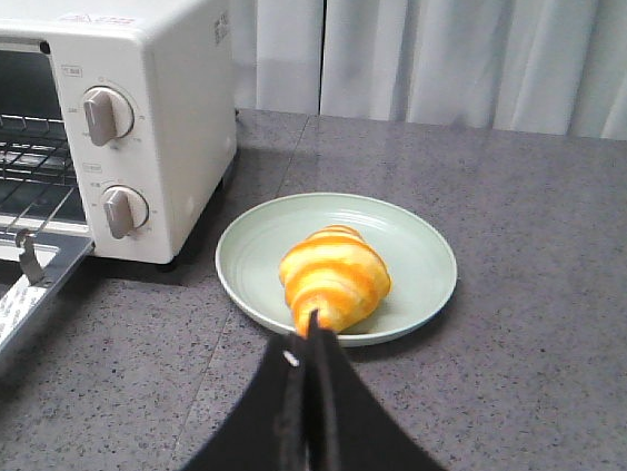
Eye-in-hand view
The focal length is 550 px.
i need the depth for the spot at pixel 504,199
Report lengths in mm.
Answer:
592 mm
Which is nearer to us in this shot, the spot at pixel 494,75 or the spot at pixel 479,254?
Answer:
the spot at pixel 479,254
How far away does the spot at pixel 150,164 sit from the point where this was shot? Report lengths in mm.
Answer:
378 mm
